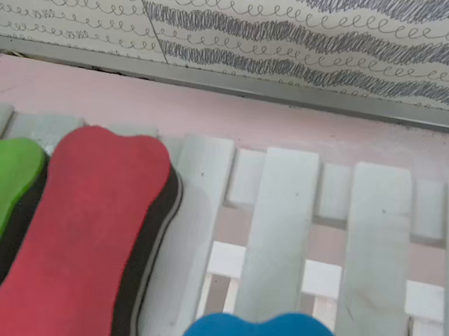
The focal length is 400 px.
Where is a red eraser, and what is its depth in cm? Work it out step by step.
Pixel: (59, 318)
Edges: (24, 238), (146, 276)
Size in pixels = sqrt((146 - 24)^2 + (276 - 238)^2) = 128 px
Actual size ≈ 3.6 cm
Depth = focal length * actual size / size in pixels = 400 * 3.6 / 128 = 11.2 cm
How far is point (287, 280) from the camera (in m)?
0.124
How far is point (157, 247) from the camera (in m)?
0.129
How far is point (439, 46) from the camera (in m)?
0.396
